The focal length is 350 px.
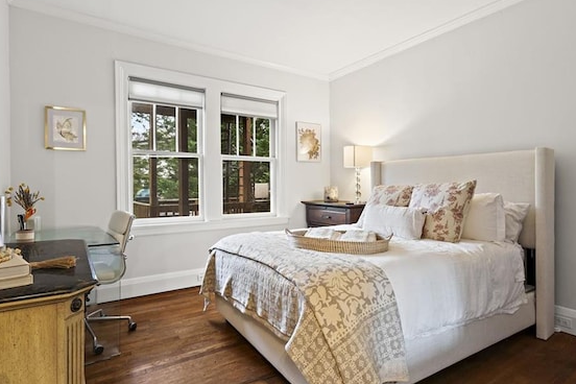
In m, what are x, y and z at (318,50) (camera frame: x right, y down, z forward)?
(0.35, -1.62, 3.94)

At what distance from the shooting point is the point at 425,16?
3132 mm

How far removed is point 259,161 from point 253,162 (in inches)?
3.2

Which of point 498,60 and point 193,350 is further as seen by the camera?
point 498,60

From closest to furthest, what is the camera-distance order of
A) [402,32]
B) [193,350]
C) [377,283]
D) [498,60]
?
[377,283] → [193,350] → [498,60] → [402,32]

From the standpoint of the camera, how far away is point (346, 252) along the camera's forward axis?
208 cm

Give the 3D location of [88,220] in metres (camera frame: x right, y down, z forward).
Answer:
(-1.87, 0.27, 3.29)

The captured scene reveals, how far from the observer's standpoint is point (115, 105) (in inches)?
134

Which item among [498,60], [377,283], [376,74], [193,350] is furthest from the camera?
[376,74]

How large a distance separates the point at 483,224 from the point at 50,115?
3.70m

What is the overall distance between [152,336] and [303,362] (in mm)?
1545

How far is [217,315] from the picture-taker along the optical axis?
3.01 meters

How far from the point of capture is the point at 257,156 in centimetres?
443

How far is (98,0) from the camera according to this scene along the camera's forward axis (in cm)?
294

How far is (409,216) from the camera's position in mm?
2622

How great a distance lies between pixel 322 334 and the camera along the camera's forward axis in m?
1.54

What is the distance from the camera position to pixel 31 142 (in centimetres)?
304

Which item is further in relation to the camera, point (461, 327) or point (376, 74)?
point (376, 74)

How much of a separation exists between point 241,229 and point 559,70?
11.0ft

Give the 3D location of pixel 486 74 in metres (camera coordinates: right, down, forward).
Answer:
(1.77, -1.05, 3.04)

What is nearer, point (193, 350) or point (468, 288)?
point (468, 288)

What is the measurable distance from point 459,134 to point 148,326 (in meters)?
3.23

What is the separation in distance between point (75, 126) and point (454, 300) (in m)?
3.38
